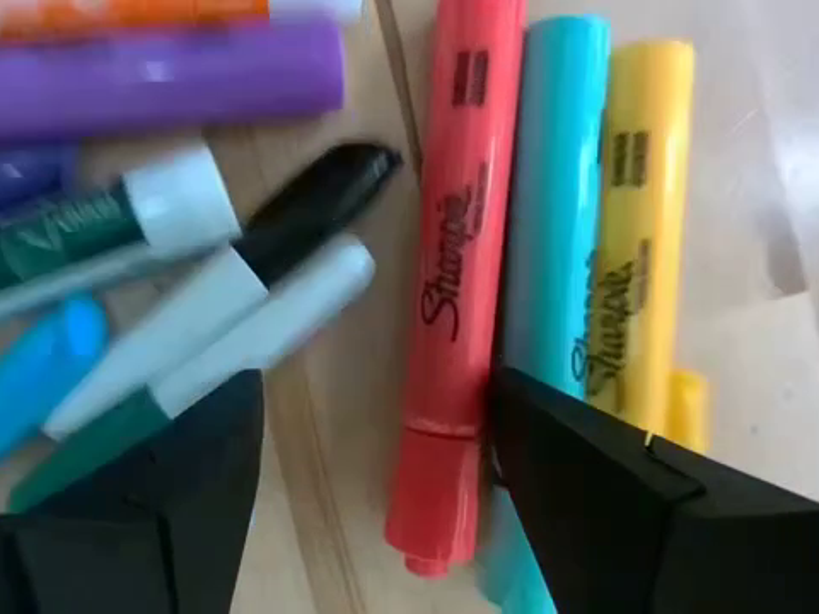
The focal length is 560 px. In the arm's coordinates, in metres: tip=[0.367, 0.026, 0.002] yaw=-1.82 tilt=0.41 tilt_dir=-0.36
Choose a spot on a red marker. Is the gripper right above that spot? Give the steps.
Red marker: pixel (441, 307)
Going straight down, the gripper lands at: (381, 392)
Error right in the picture ~ 0.010 m
Error up in the picture ~ 0.017 m
Picture right, in the arm's axes = (cos(yaw), sin(yaw)) = (cos(-1.82), sin(-1.82)) = (-0.247, -0.969)
Picture up, in the arm's axes = (-sin(yaw), cos(yaw)) = (0.969, -0.247)
Move = error right * picture right + error up * picture up = 0.010 * (-0.247, -0.969) + 0.017 * (0.969, -0.247) = (0.014, -0.014) m
New position = tip + move = (0.367, 0.026) + (0.014, -0.014) = (0.381, 0.012) m
Length of the move = sqrt(0.014**2 + (-0.014)**2) = 0.01980 m
Lined up (within 0.02 m)? 0.01980 < 0.02, so yes
